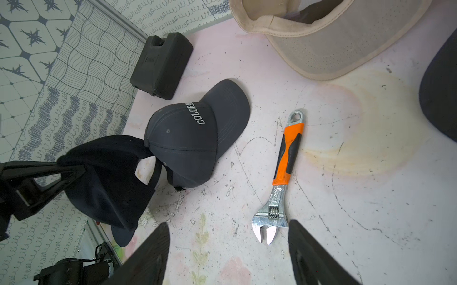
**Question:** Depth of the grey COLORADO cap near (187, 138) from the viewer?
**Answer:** 298 millimeters.

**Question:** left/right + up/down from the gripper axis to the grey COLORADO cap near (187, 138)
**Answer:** 74 millimeters to the left; 43 millimeters down.

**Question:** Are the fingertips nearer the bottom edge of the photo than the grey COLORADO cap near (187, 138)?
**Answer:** Yes.

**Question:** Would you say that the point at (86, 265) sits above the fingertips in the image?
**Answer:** No.

